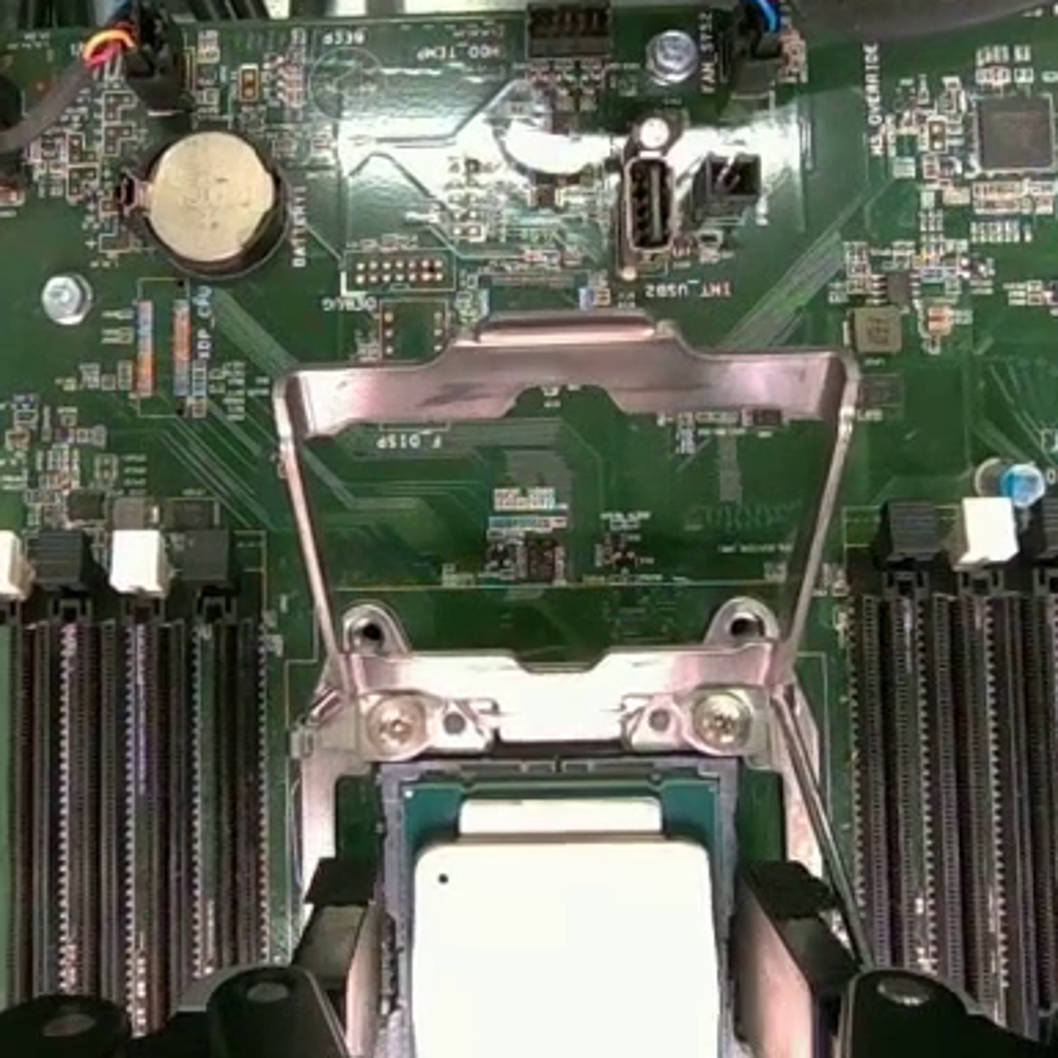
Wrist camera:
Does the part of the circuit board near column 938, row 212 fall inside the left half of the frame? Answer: no
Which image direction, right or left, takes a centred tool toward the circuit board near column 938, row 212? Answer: right
